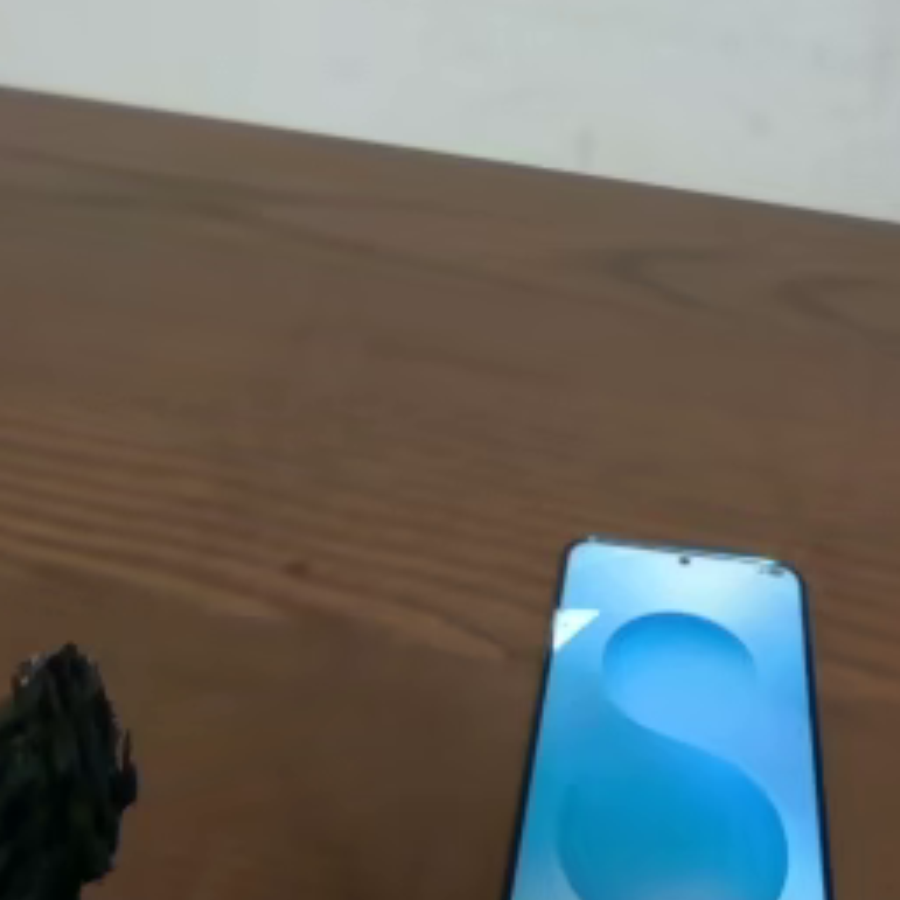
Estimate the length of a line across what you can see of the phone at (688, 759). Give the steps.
Physical size ≈ 7.4 cm
Opposite edges: (530, 759), (817, 759)
Size in the image = 817 − 530 = 287 px
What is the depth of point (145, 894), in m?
0.251
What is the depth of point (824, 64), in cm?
58.1
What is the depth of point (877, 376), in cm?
47.7
